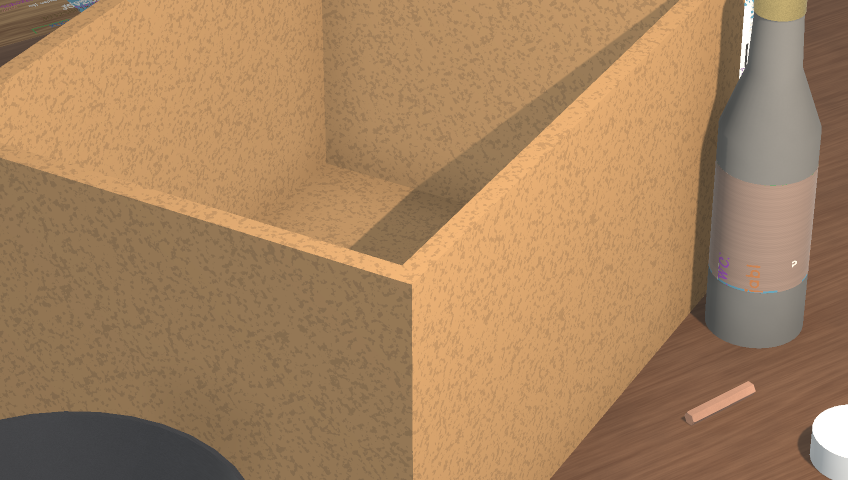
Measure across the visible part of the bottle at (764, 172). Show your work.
Real span ≈ 5.9 cm
Edges: (715, 169), (816, 176)
Apparent span = √((816 − 715)² + (176 − 169)²) = 101 px
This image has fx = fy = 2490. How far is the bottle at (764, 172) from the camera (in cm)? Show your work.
Distance = focal length × real span / apparent span = 2490 × 5.9 / 101 = 145.5 cm
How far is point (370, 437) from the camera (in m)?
1.23
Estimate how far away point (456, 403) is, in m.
1.25
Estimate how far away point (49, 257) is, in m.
1.28
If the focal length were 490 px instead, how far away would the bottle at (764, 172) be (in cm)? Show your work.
Distance = focal length × real span / apparent span = 490 × 5.9 / 101 = 28.6 cm
